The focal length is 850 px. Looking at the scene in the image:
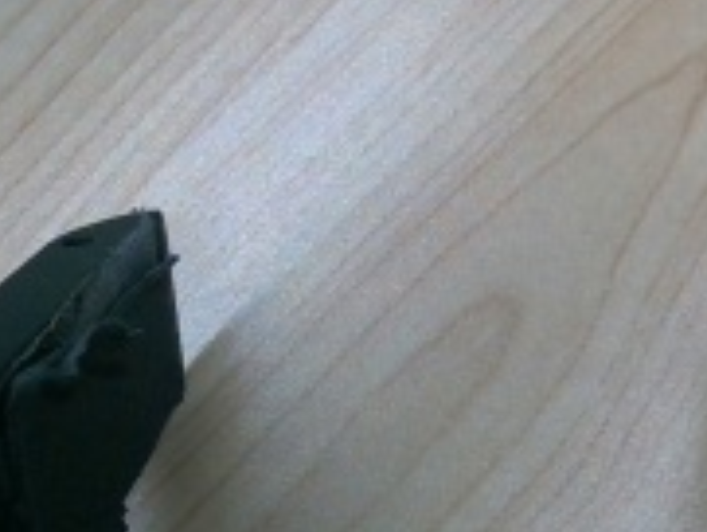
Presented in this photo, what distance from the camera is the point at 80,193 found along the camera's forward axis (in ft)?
0.380

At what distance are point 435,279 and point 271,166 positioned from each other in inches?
1.09

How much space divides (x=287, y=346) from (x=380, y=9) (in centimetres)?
5.4

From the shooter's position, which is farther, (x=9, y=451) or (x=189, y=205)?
(x=189, y=205)

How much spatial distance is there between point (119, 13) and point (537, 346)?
0.079 metres

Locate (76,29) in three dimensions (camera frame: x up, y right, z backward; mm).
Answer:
(34, -40, -129)

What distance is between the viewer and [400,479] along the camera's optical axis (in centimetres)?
9.6

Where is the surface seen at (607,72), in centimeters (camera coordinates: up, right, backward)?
(2.8, 3.6, -11.8)

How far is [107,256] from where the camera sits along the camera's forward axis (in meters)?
0.082

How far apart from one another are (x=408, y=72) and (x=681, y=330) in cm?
5.2

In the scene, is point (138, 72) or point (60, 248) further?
point (138, 72)

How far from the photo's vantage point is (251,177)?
11.5 centimetres

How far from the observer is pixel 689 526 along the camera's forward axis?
0.090 m

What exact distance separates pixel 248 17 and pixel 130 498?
7.0cm

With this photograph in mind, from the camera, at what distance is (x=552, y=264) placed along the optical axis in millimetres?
106

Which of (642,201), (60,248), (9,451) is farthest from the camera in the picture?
(642,201)

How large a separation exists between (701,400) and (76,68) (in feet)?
0.315

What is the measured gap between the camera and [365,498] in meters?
0.095

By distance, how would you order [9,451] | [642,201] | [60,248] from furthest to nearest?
[642,201], [60,248], [9,451]

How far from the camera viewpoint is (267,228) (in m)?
0.112

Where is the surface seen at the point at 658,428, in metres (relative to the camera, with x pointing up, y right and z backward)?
(-0.019, 0.036, -0.095)

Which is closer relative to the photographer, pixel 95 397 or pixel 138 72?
pixel 95 397

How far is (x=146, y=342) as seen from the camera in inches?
3.36
